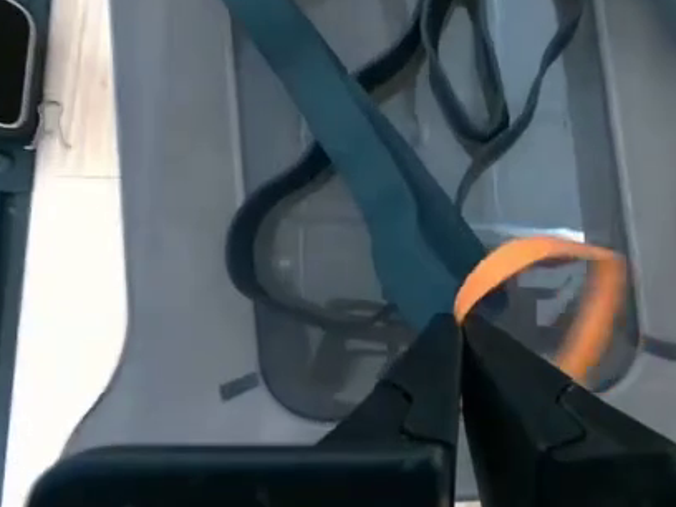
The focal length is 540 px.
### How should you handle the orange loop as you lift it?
Grip it gently and lift slowly.

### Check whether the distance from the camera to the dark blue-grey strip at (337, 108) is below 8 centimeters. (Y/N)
N.

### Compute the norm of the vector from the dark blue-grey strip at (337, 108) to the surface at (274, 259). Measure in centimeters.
Around 5.5 centimeters.

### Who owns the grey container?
I can't tell from the photo.

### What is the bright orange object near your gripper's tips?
It's a thin, flexible strip curved into a loop.

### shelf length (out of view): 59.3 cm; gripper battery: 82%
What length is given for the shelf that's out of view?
59.3 cm

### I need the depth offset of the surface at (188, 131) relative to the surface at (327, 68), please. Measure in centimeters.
Around 4.3 centimeters.

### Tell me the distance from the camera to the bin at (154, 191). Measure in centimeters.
Around 19.3 centimeters.

